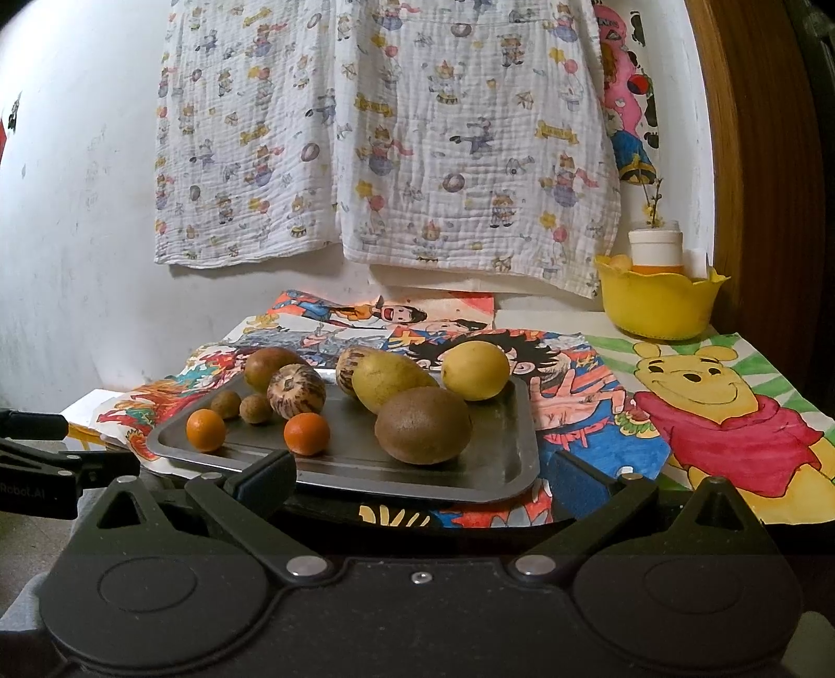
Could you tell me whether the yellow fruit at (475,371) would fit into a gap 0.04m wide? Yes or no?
No.

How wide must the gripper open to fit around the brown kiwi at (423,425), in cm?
6.5

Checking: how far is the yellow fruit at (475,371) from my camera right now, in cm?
33.1

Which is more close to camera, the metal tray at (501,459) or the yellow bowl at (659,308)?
metal tray

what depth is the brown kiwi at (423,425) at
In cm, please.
24.0

